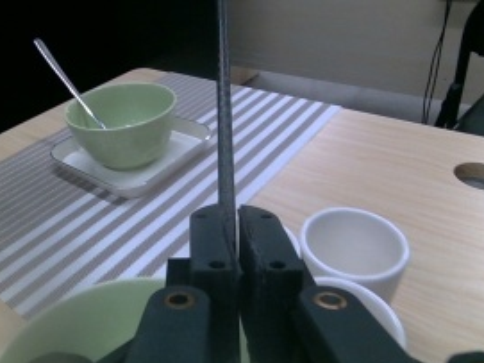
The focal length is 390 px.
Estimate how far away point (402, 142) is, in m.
0.442
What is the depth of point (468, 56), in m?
0.782
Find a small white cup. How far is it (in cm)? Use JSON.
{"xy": [352, 242], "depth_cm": 26.4}
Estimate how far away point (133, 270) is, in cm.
32.2
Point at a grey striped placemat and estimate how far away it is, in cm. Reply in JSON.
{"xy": [68, 236], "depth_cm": 36.1}
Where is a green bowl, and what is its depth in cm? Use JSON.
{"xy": [131, 104], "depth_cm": 46.9}
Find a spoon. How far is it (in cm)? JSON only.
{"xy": [91, 115], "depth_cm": 44.0}
